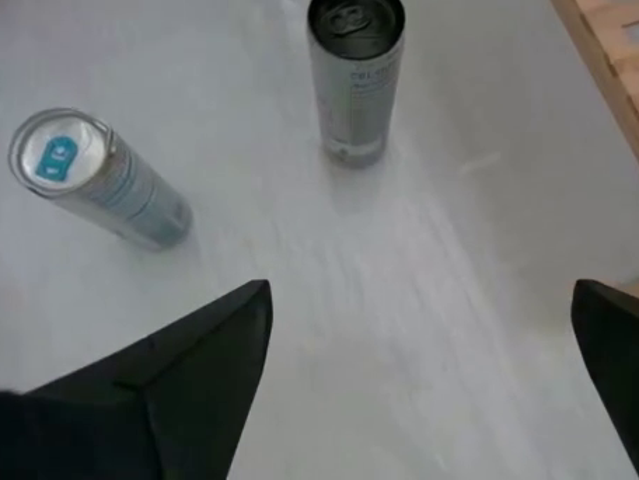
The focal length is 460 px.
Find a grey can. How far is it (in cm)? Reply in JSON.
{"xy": [74, 163], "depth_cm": 24.5}
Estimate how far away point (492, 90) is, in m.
0.424
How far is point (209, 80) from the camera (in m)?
0.408
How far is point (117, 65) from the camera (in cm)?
40.7
